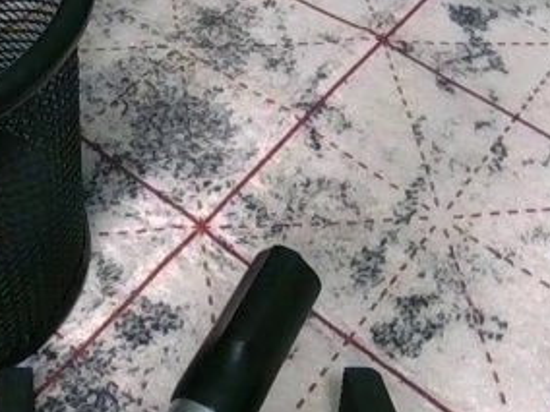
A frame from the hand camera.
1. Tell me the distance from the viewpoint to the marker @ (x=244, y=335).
7.1 in
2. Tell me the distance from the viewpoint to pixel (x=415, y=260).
8.7 in
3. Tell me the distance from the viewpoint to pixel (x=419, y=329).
8.2 in
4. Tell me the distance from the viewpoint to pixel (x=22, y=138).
5.1 in
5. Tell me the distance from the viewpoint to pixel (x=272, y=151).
9.2 in
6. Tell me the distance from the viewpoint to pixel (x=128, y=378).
7.4 in
